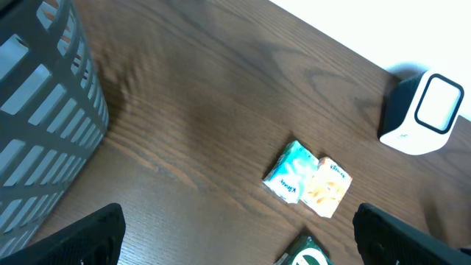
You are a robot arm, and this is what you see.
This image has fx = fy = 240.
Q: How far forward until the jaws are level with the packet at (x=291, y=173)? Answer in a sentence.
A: Along the gripper's pointing direction, the packet at (x=291, y=173) lies ahead of the fingertips by 20.1 cm.
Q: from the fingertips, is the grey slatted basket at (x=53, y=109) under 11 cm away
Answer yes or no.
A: No.
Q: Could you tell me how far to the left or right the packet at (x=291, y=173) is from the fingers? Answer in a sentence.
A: The left/right displacement of the packet at (x=291, y=173) relative to the tool tip is 7.6 cm right.
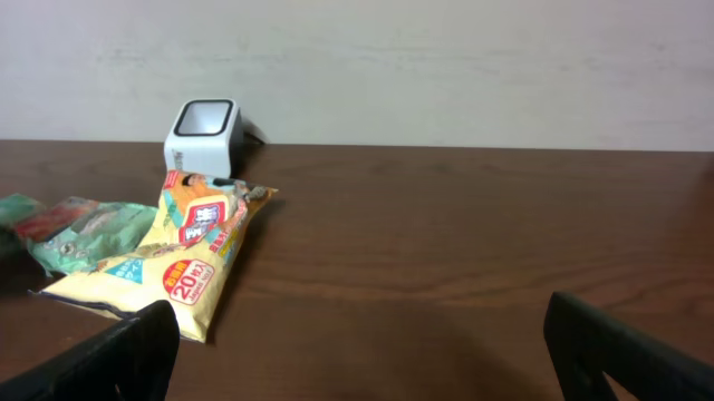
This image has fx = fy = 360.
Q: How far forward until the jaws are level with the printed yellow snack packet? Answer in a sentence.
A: Along the gripper's pointing direction, the printed yellow snack packet lies ahead of the fingertips by 16.6 cm.
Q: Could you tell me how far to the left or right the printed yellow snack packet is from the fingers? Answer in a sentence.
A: The left/right displacement of the printed yellow snack packet relative to the tool tip is 14.5 cm left.
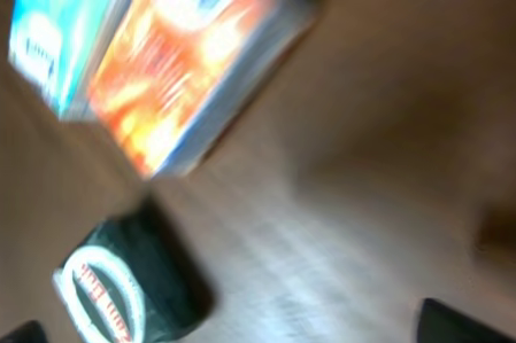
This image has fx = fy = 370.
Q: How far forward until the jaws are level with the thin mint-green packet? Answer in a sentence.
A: Along the gripper's pointing direction, the thin mint-green packet lies ahead of the fingertips by 9.1 cm.
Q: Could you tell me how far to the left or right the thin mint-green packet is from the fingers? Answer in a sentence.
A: The left/right displacement of the thin mint-green packet relative to the tool tip is 6.4 cm left.
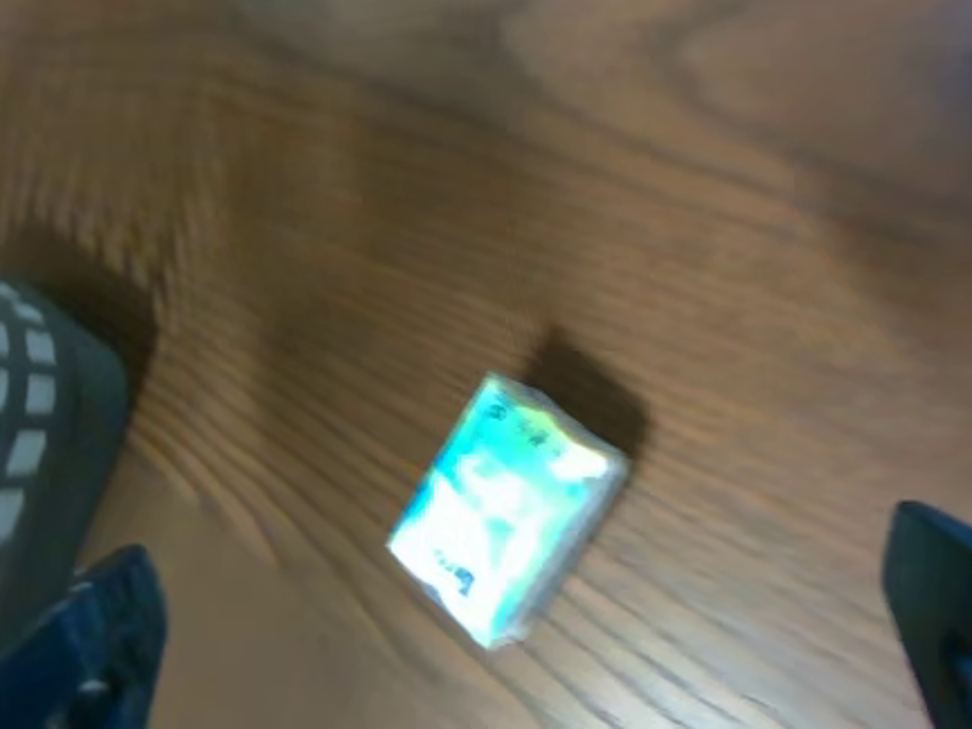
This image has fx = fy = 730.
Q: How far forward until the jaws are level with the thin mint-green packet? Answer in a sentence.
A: Along the gripper's pointing direction, the thin mint-green packet lies ahead of the fingertips by 11.7 cm.
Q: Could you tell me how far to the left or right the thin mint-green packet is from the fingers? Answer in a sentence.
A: The left/right displacement of the thin mint-green packet relative to the tool tip is 0.7 cm right.
